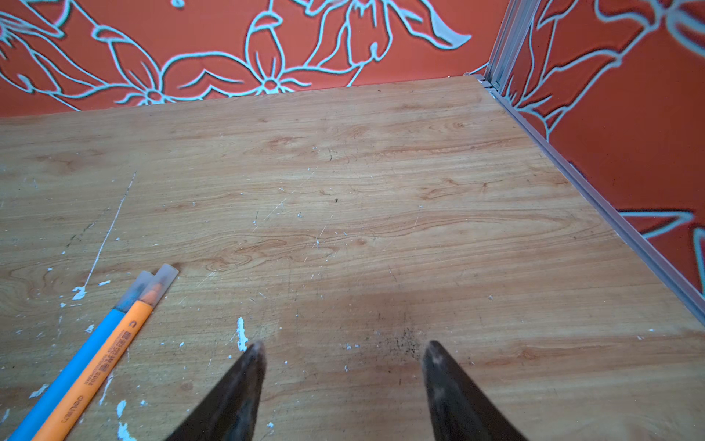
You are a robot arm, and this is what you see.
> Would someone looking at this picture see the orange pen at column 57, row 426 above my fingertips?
no
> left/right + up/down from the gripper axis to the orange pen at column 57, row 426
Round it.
left by 20 centimetres and down by 11 centimetres
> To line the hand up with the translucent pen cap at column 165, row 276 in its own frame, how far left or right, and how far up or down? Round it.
left by 17 centimetres and down by 7 centimetres
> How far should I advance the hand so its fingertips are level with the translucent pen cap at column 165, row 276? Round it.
around 13 centimetres
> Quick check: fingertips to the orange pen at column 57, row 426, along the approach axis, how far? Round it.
around 3 centimetres
